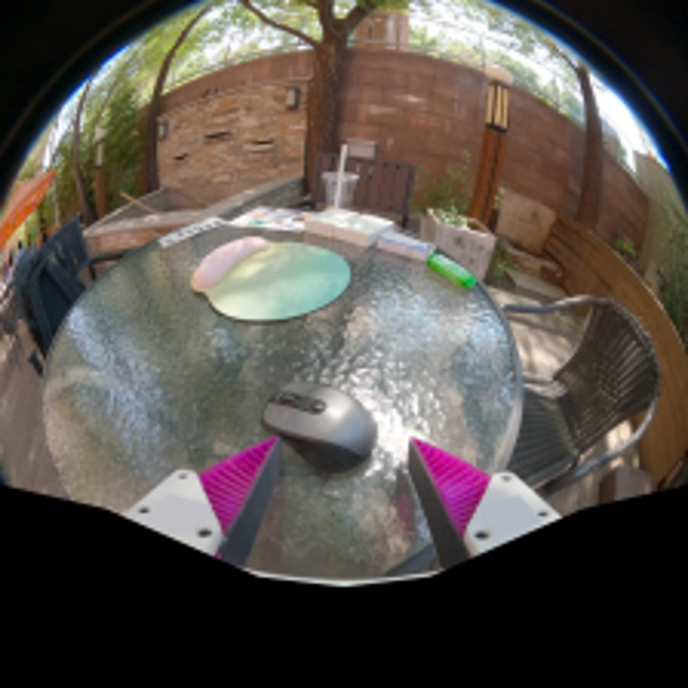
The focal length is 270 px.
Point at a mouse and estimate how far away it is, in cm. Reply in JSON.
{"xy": [336, 434], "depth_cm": 19.2}
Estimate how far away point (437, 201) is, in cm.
288.6
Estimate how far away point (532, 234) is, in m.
2.67
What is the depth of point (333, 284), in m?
0.38
